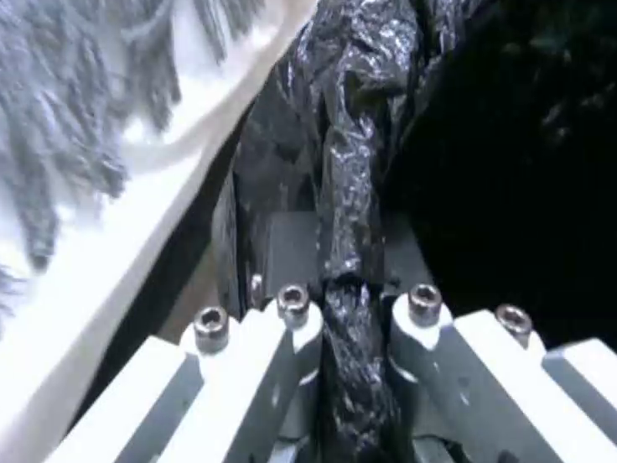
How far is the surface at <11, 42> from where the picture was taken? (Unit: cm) 20.2 cm
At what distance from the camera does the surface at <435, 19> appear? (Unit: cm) 11.3 cm
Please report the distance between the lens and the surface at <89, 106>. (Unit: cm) 24.9 cm
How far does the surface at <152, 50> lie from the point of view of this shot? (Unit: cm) 28.7 cm
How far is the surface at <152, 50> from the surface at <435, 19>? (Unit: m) 0.235 m
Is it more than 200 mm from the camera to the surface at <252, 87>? Yes
